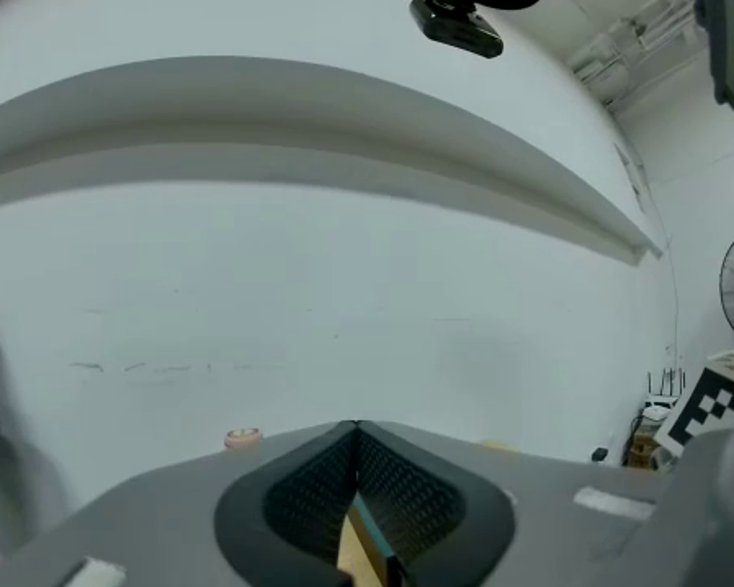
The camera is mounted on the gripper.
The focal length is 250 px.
Input: Give me the difference in range between the surface at (576, 268) and the surface at (456, 337), the first being farther.
Output: 284 mm.
Input: Length of the straight line joining the surface at (456, 412) and the surface at (563, 247)?
Output: 775 mm.
Input: Camera distance of the surface at (456, 412)?
Output: 502 mm.
